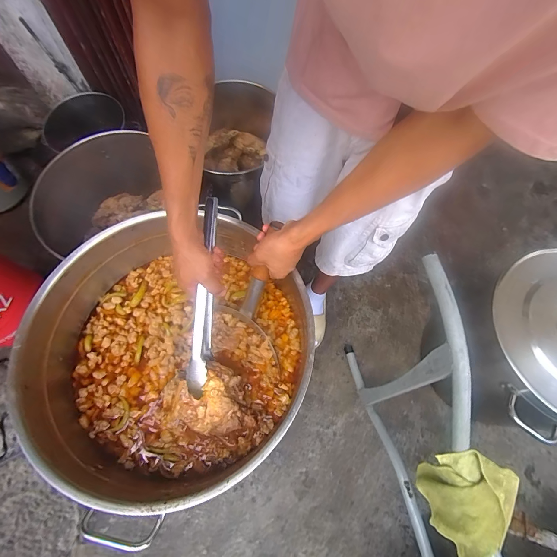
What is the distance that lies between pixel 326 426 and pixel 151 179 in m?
1.079

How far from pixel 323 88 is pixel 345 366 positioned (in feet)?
2.919

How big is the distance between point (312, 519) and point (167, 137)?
1.108 m

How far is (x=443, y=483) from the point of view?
0.546 metres

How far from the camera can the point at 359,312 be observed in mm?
1165

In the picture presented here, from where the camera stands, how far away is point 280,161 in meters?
0.654

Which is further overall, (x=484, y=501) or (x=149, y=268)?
(x=149, y=268)

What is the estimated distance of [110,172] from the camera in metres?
0.983

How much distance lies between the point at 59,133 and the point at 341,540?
1725mm

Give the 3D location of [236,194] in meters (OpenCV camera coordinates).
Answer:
(-0.155, -0.310, 1.097)

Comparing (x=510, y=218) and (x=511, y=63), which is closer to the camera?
(x=511, y=63)

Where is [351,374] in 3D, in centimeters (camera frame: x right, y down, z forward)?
(26.4, 34.7, 107.0)

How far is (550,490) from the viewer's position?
93.9 centimetres

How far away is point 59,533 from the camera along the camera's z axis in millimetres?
987

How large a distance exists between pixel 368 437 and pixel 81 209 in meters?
1.201

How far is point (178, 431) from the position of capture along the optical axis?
572 millimetres

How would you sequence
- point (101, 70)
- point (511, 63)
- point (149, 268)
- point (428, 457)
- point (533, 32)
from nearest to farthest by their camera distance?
point (533, 32), point (511, 63), point (149, 268), point (428, 457), point (101, 70)

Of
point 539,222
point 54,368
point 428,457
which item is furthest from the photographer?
point 539,222

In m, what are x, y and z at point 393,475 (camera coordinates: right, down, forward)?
(0.374, 0.644, 0.965)

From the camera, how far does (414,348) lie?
43.99 inches

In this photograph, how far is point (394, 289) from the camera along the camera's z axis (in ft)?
3.949

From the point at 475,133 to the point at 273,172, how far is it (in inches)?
18.29

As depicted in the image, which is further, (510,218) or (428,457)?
(510,218)
